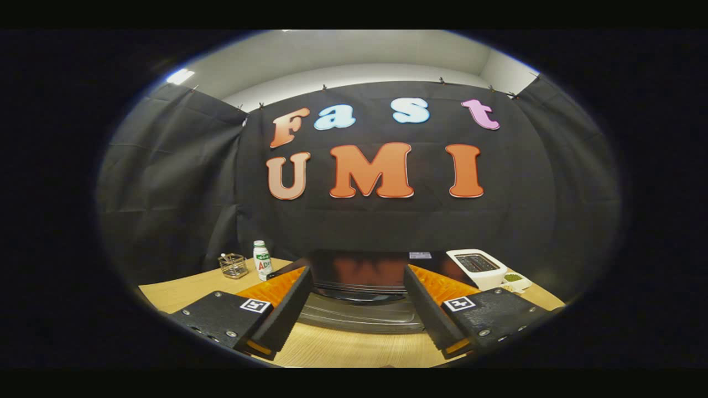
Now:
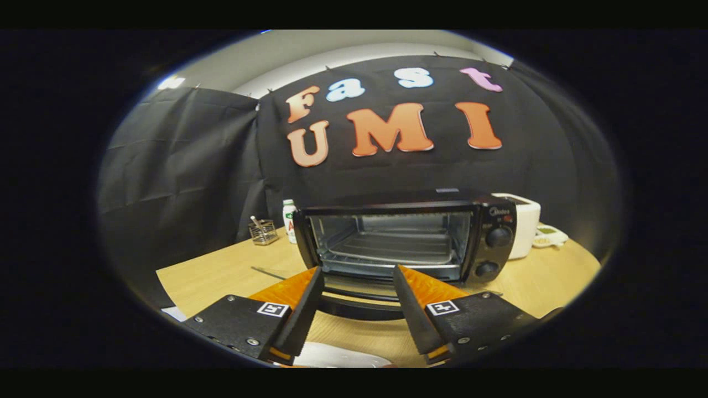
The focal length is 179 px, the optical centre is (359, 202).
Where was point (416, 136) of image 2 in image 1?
[398, 181]
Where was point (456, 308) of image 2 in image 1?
on the gripper
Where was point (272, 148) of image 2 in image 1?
[250, 172]
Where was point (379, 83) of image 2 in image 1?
[372, 114]
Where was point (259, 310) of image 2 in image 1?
on the gripper
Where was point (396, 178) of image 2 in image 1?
[371, 223]
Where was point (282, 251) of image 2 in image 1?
hidden
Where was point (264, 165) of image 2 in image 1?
[240, 188]
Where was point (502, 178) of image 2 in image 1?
[476, 228]
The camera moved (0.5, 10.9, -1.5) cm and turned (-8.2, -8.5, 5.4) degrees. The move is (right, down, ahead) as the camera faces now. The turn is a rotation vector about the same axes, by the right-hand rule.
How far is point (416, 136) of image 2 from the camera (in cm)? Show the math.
Same point in image 1: (398, 181)
Lens distortion: too large to triangulate
Estimated depth ≈ 69.3 cm
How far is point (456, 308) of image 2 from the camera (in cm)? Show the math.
Same point in image 1: it moves with the camera, so can't triangulate
Estimated depth ≈ 6.4 cm
